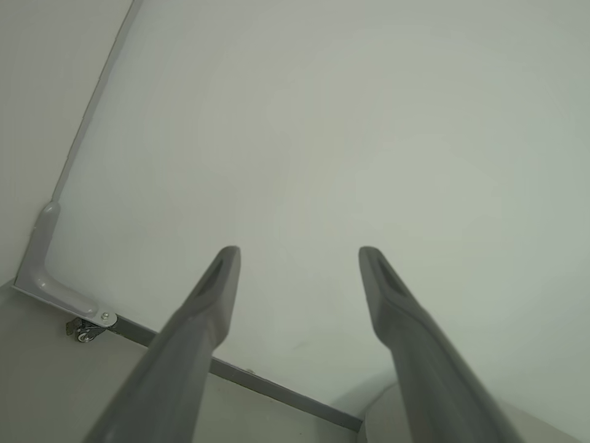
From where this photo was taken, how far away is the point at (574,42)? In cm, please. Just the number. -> 48.7
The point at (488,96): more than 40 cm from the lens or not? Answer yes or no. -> yes
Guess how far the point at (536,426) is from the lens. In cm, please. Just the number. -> 60.4
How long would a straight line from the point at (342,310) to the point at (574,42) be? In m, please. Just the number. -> 0.672
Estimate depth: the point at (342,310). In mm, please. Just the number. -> 687
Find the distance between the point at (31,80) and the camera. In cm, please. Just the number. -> 35.6
